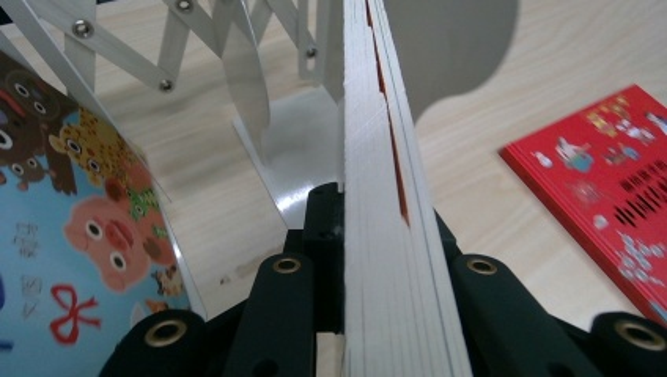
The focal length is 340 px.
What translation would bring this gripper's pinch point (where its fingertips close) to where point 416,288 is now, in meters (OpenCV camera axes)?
(0.005, 0.011, -0.052)

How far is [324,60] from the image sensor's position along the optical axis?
10.76 inches

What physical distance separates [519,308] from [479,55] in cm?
12.0

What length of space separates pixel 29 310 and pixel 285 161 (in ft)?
0.569

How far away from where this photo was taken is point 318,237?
83 millimetres

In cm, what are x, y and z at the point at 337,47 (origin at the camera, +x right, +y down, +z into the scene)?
(0.3, -10.8, 26.1)

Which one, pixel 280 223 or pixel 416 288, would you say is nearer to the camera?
pixel 416 288

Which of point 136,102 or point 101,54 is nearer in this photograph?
point 101,54

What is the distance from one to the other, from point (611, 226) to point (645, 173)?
7.0cm

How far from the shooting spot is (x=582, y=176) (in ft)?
0.870

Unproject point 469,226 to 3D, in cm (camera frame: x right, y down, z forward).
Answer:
(9.8, 2.8, 24.7)

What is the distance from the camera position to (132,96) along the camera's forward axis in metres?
0.279

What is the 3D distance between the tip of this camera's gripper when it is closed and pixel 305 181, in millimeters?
143

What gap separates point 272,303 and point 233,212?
18.2 cm

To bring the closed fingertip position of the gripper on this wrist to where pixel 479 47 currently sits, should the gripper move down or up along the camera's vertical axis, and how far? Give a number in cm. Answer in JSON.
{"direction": "up", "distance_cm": 6.7}

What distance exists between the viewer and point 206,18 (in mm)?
206

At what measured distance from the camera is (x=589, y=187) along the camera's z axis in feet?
0.853

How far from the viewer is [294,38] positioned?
25.1 centimetres

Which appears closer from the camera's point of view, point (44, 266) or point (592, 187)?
point (44, 266)

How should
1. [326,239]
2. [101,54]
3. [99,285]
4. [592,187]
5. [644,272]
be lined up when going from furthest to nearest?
[592,187]
[644,272]
[101,54]
[99,285]
[326,239]

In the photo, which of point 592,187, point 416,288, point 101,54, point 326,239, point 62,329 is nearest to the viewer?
point 416,288

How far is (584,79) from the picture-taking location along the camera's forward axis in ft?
1.115

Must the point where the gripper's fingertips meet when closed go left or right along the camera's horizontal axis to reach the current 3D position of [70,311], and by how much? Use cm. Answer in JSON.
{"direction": "left", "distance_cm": 10.6}

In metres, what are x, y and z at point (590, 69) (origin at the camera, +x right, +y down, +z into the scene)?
(0.264, -0.122, 0.348)

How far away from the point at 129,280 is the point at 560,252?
0.273m

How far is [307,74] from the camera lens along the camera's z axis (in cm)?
28.7

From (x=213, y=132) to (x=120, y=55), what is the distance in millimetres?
83
